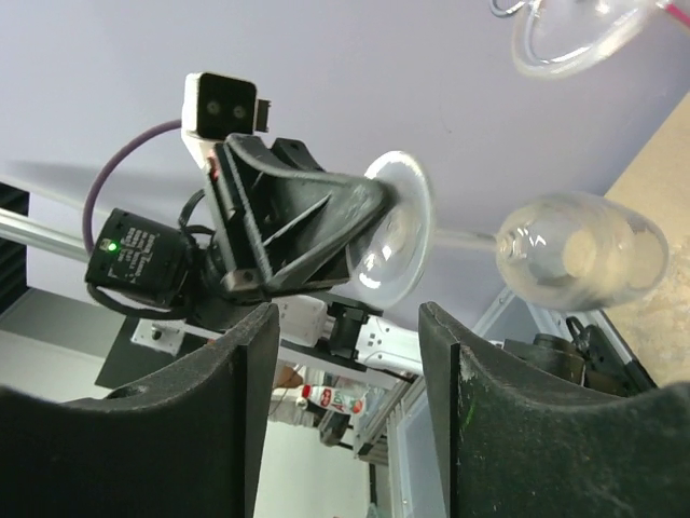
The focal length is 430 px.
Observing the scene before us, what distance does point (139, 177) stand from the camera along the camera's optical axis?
697 millimetres

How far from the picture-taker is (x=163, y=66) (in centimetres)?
57.7

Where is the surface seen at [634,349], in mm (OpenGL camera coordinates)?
(310, -93, -459)

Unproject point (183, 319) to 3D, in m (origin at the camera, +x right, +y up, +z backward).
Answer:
(-0.137, -0.045, -0.343)

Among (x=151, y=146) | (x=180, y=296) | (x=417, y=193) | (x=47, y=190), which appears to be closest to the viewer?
(x=417, y=193)

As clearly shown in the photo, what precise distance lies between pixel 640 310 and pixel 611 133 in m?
0.257

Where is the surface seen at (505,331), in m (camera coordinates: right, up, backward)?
(0.253, -0.111, -0.700)

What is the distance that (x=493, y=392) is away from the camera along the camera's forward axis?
0.073m

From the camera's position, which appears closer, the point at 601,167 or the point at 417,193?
the point at 417,193

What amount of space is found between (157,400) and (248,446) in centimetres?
4.7

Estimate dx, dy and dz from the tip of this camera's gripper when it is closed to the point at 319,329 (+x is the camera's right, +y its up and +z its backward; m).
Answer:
(-0.041, -0.069, -0.406)

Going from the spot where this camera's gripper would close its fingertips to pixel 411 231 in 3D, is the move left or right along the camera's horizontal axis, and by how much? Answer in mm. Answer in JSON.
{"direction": "right", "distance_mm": 25}

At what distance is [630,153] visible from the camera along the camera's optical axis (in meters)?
0.585

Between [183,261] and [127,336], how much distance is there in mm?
944

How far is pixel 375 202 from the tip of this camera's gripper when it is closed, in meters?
0.057

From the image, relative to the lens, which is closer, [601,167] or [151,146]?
[601,167]

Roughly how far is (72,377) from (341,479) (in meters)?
1.775

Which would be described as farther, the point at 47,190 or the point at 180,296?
the point at 47,190

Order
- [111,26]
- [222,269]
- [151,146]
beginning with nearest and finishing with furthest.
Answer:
[222,269], [111,26], [151,146]

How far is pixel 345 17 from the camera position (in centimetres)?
52.0

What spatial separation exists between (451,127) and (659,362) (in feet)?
1.242

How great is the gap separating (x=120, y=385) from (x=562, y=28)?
118.0cm

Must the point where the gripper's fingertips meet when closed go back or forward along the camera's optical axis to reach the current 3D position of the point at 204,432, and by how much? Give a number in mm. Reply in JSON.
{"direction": "back", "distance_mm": 75}

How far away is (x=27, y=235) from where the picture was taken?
0.640 metres

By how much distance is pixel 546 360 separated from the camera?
393 millimetres

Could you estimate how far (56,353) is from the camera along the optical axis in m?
2.677

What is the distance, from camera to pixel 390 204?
0.186m
